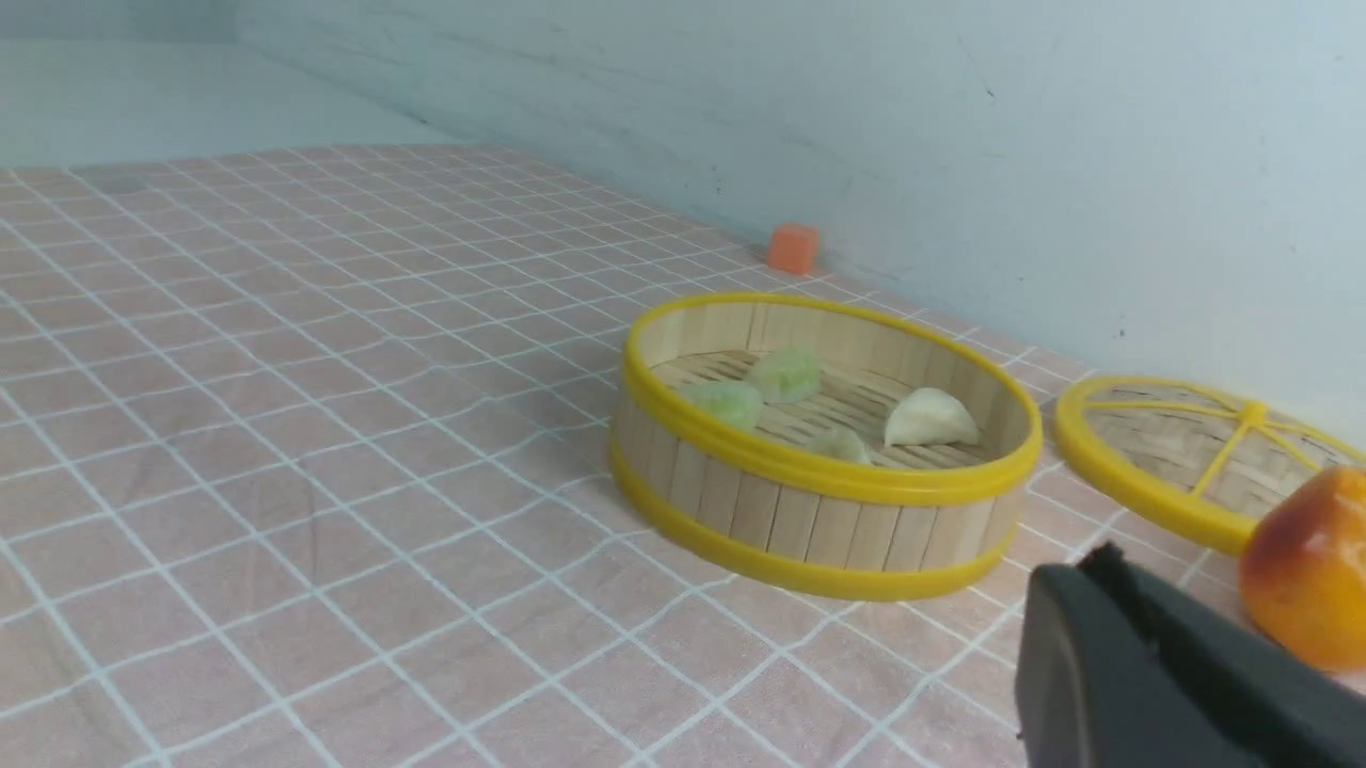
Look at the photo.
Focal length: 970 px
The estimated width of the cream-white dumpling @ <932, 419> is 3 centimetres.
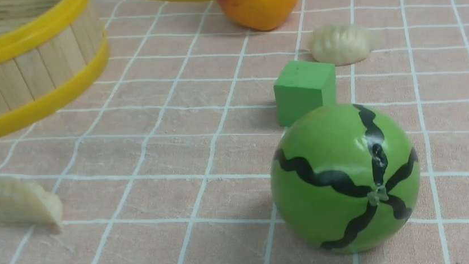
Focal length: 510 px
The estimated width of the watermelon is 7 centimetres.
